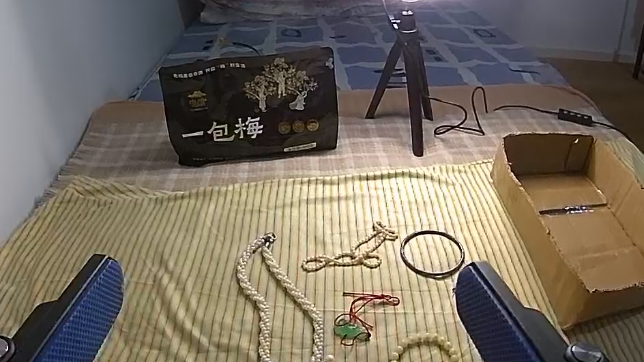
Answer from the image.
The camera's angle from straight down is 53 deg.
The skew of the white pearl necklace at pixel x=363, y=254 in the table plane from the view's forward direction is 59 deg.
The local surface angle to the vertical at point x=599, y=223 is 89 deg.
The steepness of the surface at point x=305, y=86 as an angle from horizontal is 78 deg.
